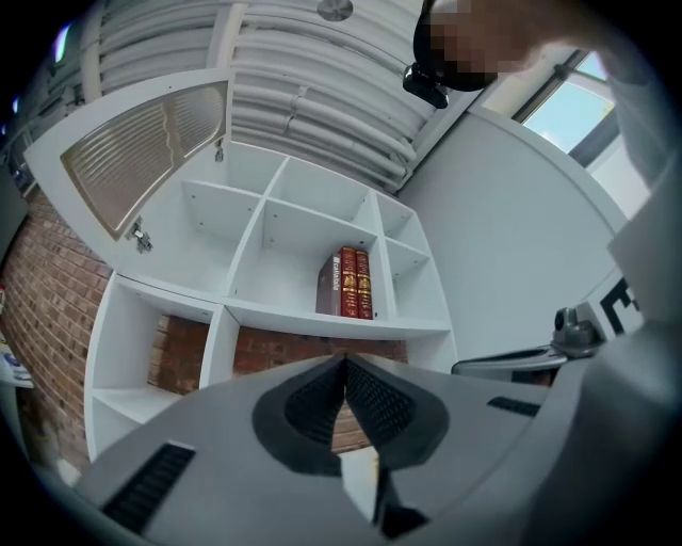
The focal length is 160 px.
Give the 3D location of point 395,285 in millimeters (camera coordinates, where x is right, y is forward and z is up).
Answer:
(286, 821, -59)

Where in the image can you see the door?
(148, 148)

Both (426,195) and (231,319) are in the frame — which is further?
(426,195)

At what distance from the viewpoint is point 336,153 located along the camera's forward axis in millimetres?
1092

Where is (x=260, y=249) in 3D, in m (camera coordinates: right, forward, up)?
(-0.304, 0.562, 0.094)

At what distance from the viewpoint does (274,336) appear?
1.776 feet

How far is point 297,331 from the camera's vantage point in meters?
0.472

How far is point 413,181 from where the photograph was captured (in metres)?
1.330

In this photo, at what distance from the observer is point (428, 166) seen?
3.842 feet

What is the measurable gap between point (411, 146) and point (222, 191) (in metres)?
1.497

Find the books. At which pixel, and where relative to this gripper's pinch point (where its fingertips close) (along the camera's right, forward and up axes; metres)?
(348,283), offset (0.015, 0.384, 0.025)

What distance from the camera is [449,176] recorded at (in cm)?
97.1

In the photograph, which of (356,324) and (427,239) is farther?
(427,239)

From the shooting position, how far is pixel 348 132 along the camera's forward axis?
0.961 m

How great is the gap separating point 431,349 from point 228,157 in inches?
46.24

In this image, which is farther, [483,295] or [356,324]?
[483,295]

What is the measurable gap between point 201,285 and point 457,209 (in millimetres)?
1402

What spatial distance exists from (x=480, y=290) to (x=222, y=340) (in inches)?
42.08

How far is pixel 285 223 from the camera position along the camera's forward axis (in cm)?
50.1
